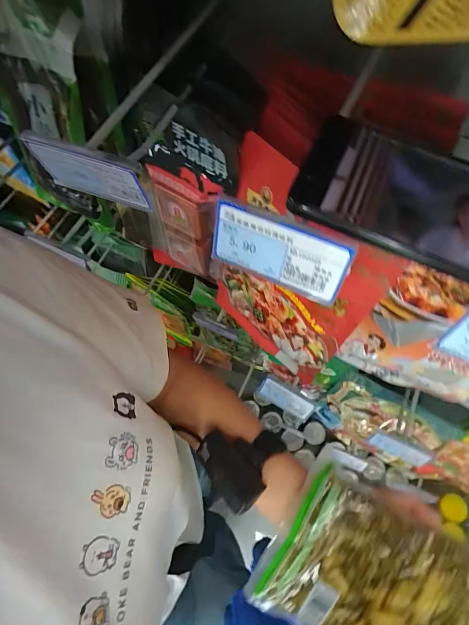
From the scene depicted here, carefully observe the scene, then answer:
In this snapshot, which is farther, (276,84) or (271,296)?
(271,296)

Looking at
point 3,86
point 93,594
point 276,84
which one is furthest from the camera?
point 3,86

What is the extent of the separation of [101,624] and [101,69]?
1.457ft

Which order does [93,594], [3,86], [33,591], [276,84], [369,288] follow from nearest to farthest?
1. [33,591]
2. [93,594]
3. [369,288]
4. [276,84]
5. [3,86]

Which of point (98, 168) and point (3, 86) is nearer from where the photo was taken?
point (98, 168)

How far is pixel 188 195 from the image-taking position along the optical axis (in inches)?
14.54

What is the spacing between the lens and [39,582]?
0.19m

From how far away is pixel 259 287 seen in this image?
37.8 cm

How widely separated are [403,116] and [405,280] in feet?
0.47

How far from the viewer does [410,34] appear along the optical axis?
95 millimetres

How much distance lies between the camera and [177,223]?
0.42 metres

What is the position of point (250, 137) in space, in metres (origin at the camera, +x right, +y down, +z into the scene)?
(0.013, -0.139, 0.291)

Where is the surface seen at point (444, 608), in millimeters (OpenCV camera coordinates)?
(174, 245, 303)

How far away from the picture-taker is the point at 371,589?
30.6 cm

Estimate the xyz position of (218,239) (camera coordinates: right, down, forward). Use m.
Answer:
(-0.010, -0.045, 0.225)

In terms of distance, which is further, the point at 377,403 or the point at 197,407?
the point at 377,403

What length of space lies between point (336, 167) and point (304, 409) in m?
0.40

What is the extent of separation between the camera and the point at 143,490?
250mm

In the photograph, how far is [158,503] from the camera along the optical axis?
10.53 inches

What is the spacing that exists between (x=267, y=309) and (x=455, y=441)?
1.510ft

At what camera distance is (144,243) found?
717 mm

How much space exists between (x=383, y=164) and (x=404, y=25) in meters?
0.12

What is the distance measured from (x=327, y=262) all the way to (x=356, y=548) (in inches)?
9.98
